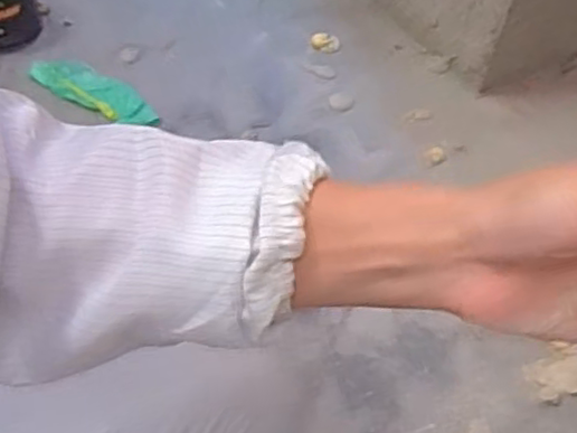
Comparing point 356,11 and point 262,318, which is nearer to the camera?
point 262,318

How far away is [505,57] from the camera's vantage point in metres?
1.335

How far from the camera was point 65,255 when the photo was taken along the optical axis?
0.357 m

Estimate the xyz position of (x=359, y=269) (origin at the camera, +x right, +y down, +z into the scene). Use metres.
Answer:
(0.033, 0.024, 0.344)

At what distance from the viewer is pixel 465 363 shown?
1031mm

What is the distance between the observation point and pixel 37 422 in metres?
0.585

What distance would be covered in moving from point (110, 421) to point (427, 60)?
1040 mm

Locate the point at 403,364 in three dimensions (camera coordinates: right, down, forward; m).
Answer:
(0.159, 0.204, 1.033)

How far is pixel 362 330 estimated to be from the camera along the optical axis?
106.3cm

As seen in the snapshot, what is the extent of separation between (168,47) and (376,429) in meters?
0.808

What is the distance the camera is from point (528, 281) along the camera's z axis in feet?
1.075

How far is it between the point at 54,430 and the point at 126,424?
0.185ft

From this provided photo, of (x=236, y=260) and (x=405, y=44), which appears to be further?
(x=405, y=44)

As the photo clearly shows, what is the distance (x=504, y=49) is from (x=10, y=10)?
0.887m

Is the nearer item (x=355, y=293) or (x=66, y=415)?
(x=355, y=293)

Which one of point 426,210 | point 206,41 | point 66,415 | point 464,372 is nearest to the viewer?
point 426,210

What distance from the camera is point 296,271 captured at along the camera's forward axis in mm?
350

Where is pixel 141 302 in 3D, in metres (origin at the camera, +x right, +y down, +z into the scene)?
(-0.069, 0.040, 0.347)

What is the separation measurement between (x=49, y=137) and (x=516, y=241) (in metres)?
0.245

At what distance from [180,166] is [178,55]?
3.635 feet

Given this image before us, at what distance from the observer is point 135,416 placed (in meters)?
0.603

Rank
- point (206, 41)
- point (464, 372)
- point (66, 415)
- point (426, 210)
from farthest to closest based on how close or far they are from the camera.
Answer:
point (206, 41) > point (464, 372) > point (66, 415) > point (426, 210)

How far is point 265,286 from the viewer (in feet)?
1.104
